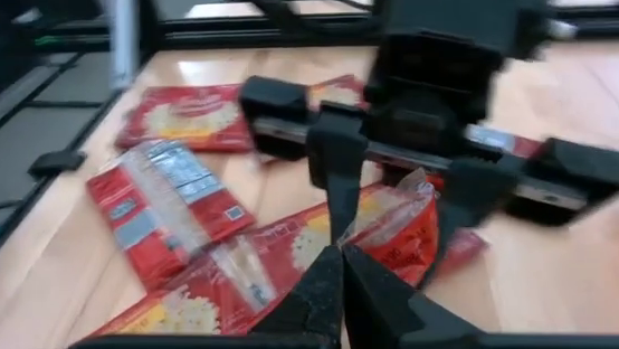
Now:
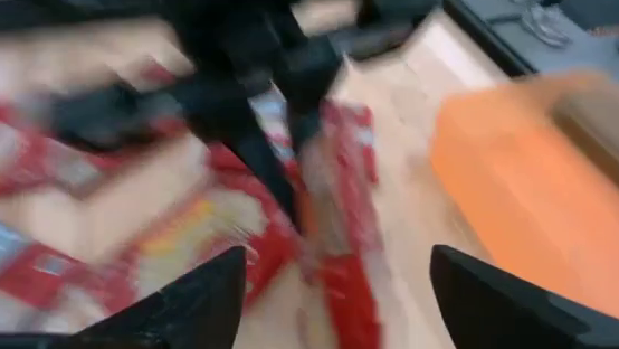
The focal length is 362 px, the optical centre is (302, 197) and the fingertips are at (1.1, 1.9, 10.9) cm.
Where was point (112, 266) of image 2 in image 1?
[276, 227]
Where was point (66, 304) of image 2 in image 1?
[233, 244]
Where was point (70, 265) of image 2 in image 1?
[245, 216]
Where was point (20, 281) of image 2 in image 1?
[209, 215]
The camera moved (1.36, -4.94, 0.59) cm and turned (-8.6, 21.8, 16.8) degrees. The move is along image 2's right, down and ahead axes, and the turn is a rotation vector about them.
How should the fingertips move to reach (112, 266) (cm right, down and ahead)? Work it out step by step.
In image 1: (276, 227)
Lens distortion: small
Corrected for the turn = (276, 227) rotated by (8.6, -21.8, -16.8) degrees = (131, 202)
Disparity in y = 202 - 266 = -64 px
Pixels from centre = 202 - 197 = 5 px
Depth = (focal length × move down - pixels from centre × move ahead) / disparity = (362 × (-4.94) - 5 × 0.59) / (-64) = (-1788.28 - 2.95) / (-64) = -1791.23 / (-64) = 28.0 cm
Right of the camera ≈ -14.9 cm
Down from the camera ≈ 5.4 cm
From the fingertips = (right, down, depth) - fingertips = (-14.9, 5.4, 28.0) - (1.1, 1.9, 10.9) = (-16.0, 3.5, 17.1) cm
Is that point where the fingertips would close? no
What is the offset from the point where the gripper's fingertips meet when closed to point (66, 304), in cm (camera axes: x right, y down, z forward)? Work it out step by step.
In image 1: (233, 244)
Lens distortion: small
Corrected for the turn = (233, 244) rotated by (8.6, -21.8, -16.8) degrees = (87, 235)
Disparity in y = 235 - 304 = -69 px
Pixels from centre = 235 - 197 = 38 px
Depth = (focal length × move down - pixels from centre × move ahead) / disparity = (362 × (-4.94) - 38 × 0.59) / (-69) = (-1788.28 - 22.42) / (-69) = -1810.7 / (-69) = 26.2 cm
Right of the camera ≈ -17.3 cm
Down from the camera ≈ 7.8 cm
From the fingertips = (right, down, depth) - fingertips = (-17.3, 7.8, 26.2) - (1.1, 1.9, 10.9) = (-18.4, 5.9, 15.3) cm
Is that point where the fingertips would close? no
